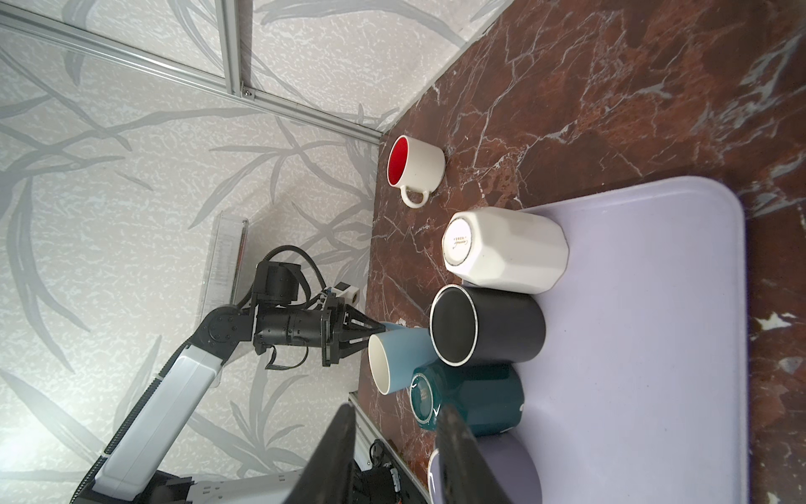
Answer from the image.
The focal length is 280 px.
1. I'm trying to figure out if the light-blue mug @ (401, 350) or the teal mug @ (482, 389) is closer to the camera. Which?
the teal mug
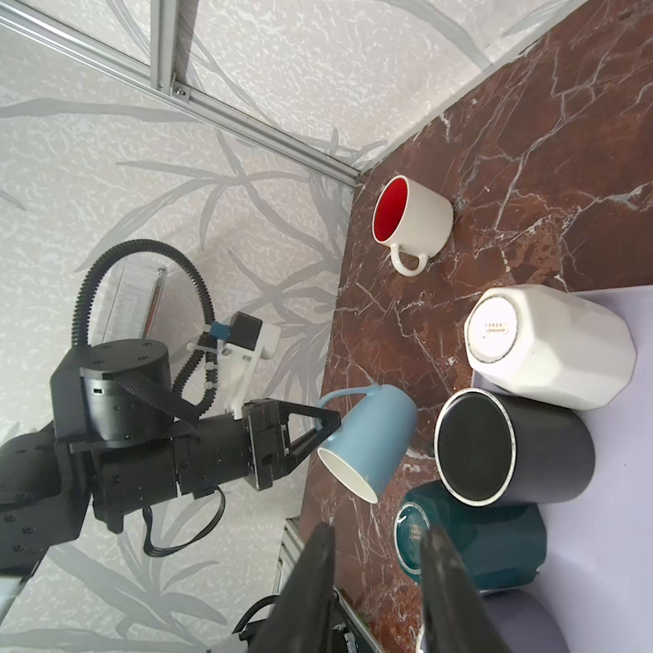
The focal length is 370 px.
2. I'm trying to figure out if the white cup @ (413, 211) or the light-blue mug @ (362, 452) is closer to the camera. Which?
the light-blue mug
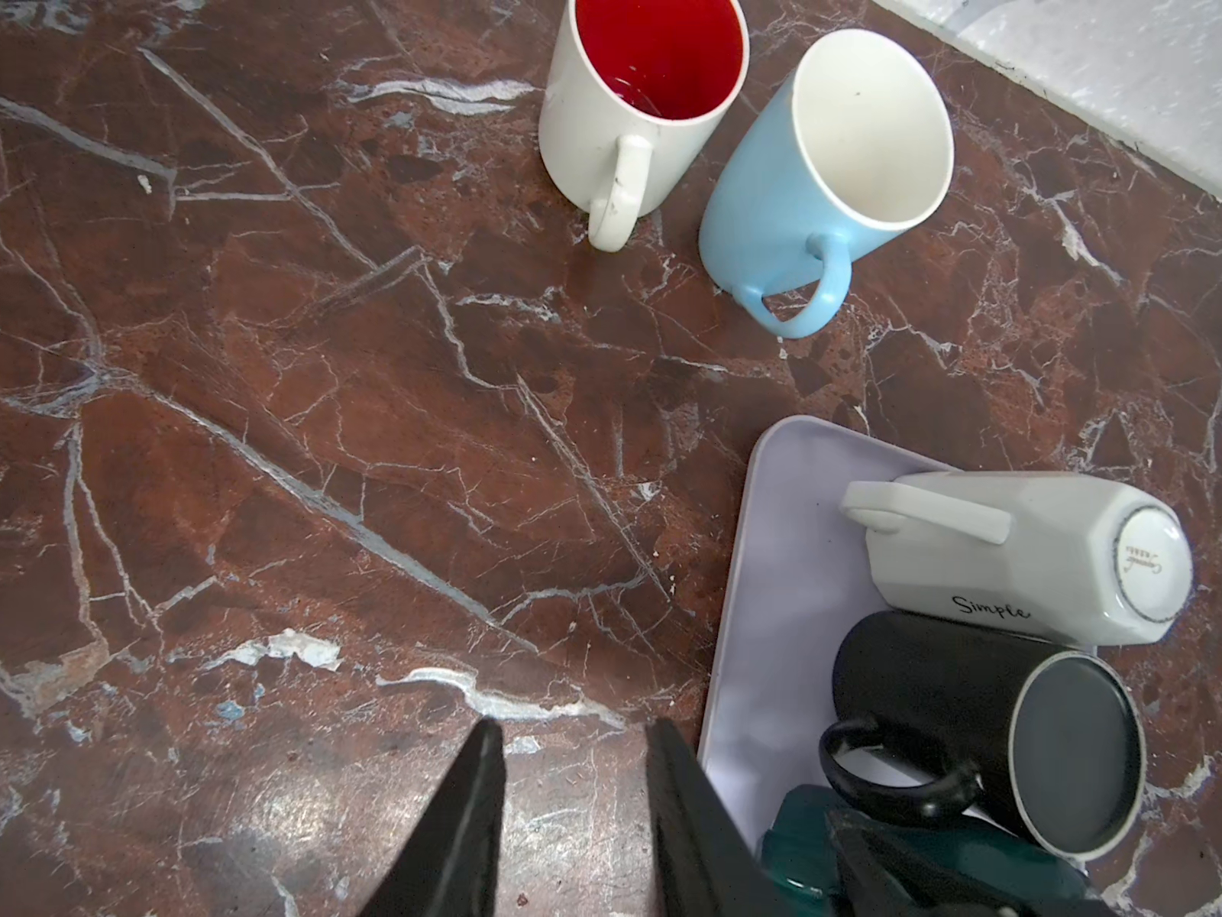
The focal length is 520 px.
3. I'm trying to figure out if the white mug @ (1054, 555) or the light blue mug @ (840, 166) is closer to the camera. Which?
the white mug
